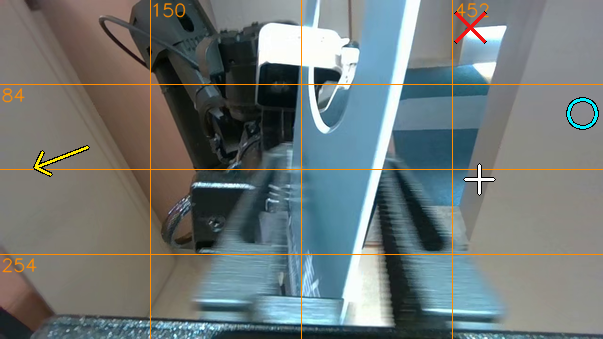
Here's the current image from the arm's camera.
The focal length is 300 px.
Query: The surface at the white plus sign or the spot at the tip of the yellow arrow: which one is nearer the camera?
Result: The spot at the tip of the yellow arrow
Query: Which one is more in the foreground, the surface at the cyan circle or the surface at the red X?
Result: The surface at the cyan circle
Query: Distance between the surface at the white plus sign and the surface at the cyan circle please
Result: 0.647 m
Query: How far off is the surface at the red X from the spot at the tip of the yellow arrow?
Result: 2.974 m
